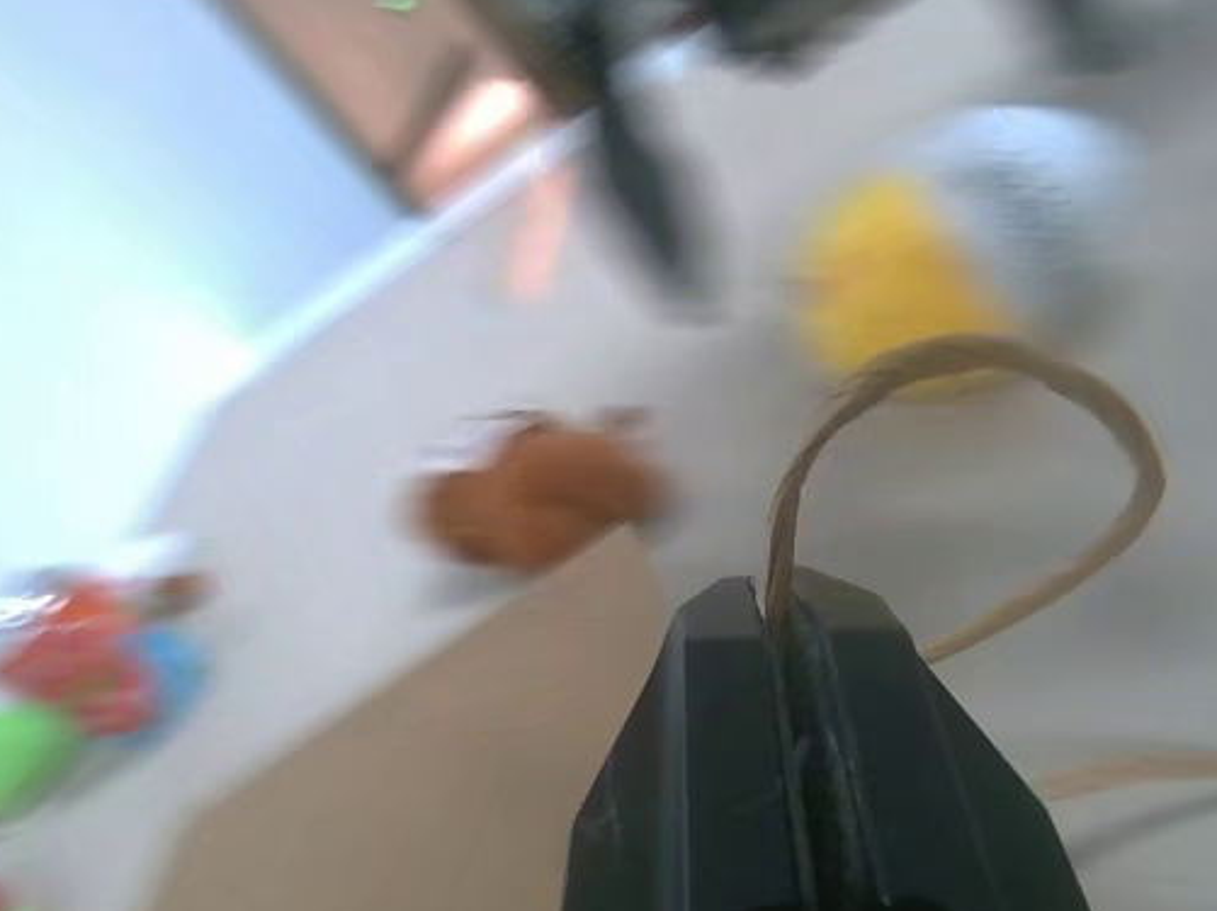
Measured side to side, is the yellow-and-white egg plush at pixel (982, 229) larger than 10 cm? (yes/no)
no
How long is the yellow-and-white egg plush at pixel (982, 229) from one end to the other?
8.6 cm
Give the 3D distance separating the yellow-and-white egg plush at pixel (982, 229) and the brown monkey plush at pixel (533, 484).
16.1 cm
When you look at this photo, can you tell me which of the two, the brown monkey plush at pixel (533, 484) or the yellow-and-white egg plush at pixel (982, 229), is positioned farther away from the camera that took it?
the brown monkey plush
